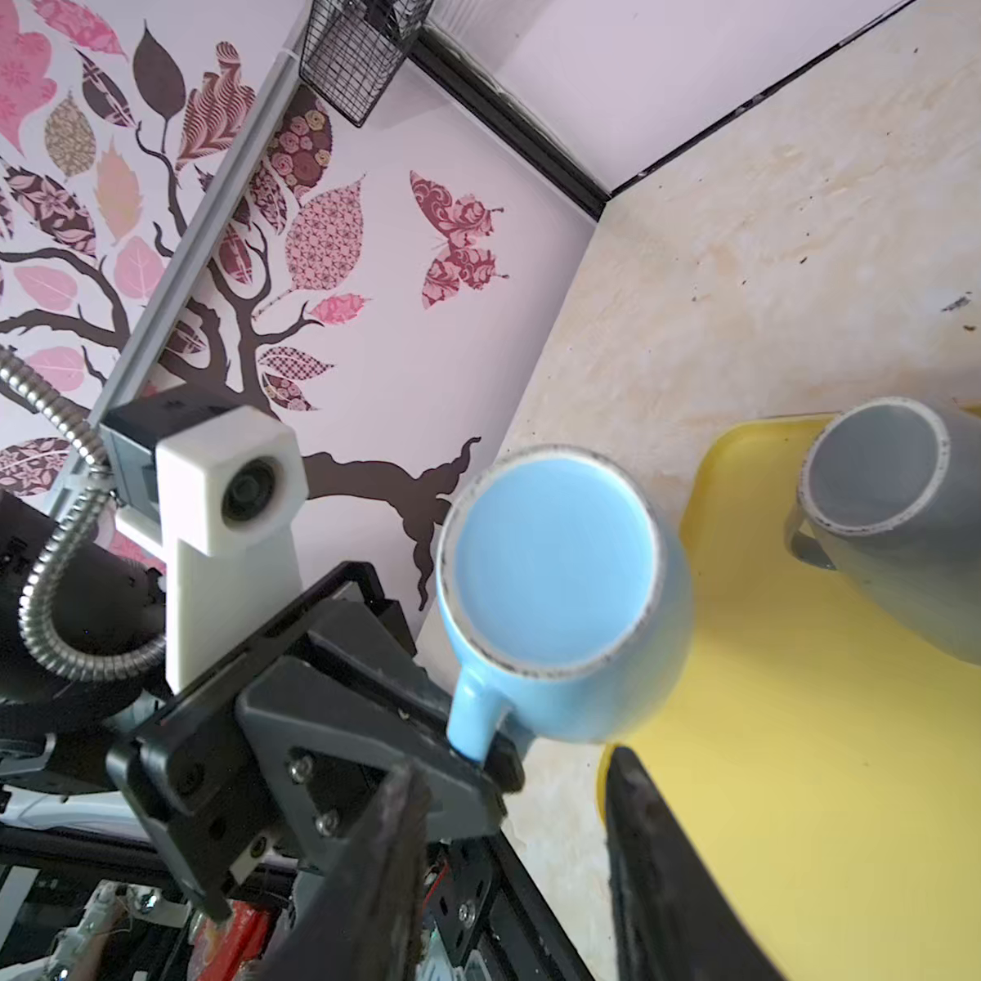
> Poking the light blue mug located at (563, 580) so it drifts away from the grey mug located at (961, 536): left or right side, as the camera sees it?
right
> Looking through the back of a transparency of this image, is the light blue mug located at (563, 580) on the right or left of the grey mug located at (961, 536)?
right
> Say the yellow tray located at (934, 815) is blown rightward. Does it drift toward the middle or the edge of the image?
the edge
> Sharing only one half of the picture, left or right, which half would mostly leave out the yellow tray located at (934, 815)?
left
